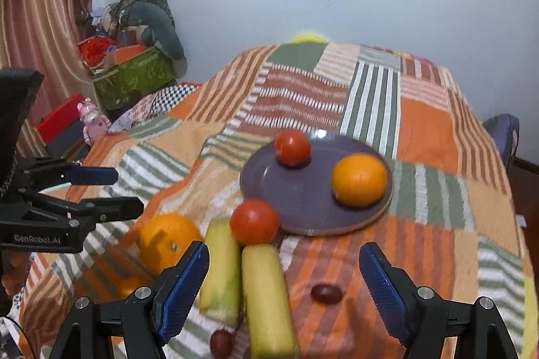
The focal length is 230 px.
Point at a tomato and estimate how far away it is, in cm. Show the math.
Location: (254, 220)
Endpoints: (230, 224), (278, 218)
Size in pixels = √((278 - 230)² + (224 - 218)²) = 48 px
Physical size ≈ 4.4 cm
Distance = focal length × physical size / size in pixels = 230 × 4.4 / 48 = 21.1 cm
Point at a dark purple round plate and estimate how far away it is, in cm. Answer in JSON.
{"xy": [300, 196], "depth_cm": 28.0}
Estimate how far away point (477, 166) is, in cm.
30.2
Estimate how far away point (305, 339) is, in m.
0.159
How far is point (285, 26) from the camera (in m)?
1.059
